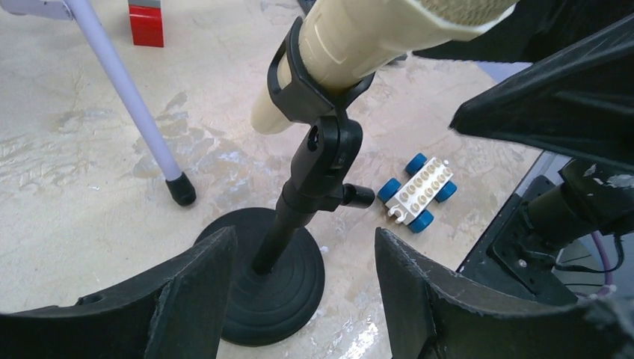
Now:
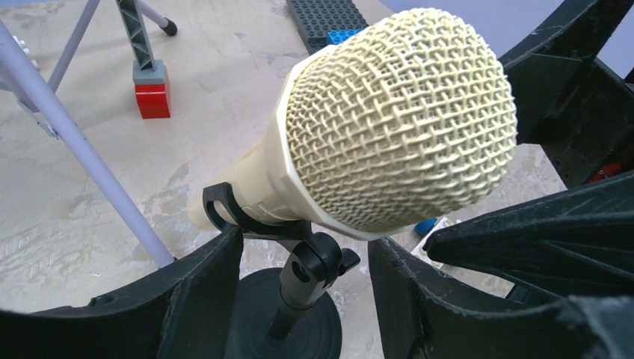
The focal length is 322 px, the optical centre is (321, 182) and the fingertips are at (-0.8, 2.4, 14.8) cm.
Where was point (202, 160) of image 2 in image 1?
[200, 90]
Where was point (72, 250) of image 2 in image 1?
[66, 162]
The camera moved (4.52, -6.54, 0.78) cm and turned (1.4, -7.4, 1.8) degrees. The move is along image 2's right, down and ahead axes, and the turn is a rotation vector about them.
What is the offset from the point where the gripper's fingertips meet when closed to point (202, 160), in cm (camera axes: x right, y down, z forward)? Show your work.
Match in image 1: (200, 90)
Lens distortion: small
Without the rotation = (200, 90) rotated by (-1.4, 7.4, -1.8) degrees = (244, 105)
Parallax in y = 105 - 160 = -55 px
Pixels from centre = 105 - 182 = -77 px
Depth = (focal length * move down - pixels from centre * move ahead) / parallax = (322 * (-6.54) - (-77) * 0.78) / (-55) = (-2105.88 - (-60.06)) / (-55) = -2045.82 / (-55) = 37.2 cm
Right of the camera = (x - centre x) * depth / focal length = (202 - 321) * 37.2 / 322 = -13.7 cm
Down from the camera = (y - centre y) * depth / focal length = (160 - 182) * 37.2 / 322 = -2.5 cm
Offset = (right, down, depth) - fingertips = (-13.7, -2.5, 37.2) - (-0.8, 2.4, 14.8) = (-12.9, -4.9, 22.4) cm
Between the fingers? no
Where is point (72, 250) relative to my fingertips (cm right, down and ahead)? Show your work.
Match in image 1: (66, 162)
Lens distortion: small
Without the rotation = (66, 162) rotated by (-1.4, 7.4, -1.8) degrees = (128, 178)
Parallax in y = 178 - 250 = -72 px
Pixels from centre = 178 - 182 = -4 px
Depth = (focal length * move down - pixels from centre * move ahead) / parallax = (322 * (-6.54) - (-4) * 0.78) / (-72) = (-2105.88 - (-3.12)) / (-72) = -2102.76 / (-72) = 29.2 cm
Right of the camera ~ -23.0 cm
Down from the camera ~ 6.2 cm
Offset = (right, down, depth) - fingertips = (-23.0, 6.2, 29.2) - (-0.8, 2.4, 14.8) = (-22.2, 3.8, 14.4) cm
Between the fingers? no
